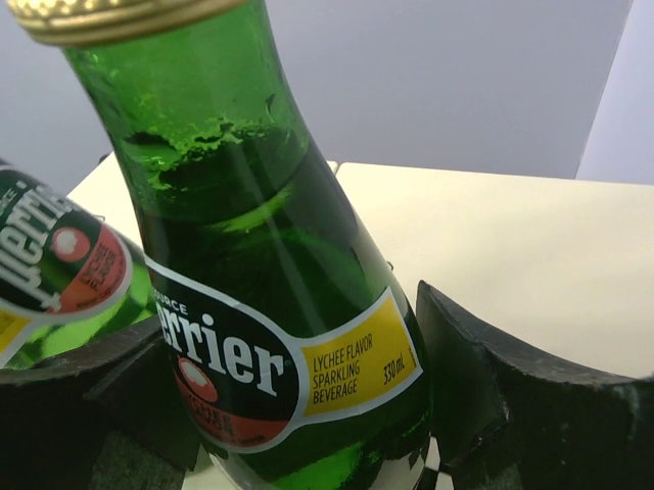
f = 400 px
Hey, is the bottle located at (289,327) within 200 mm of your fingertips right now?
yes
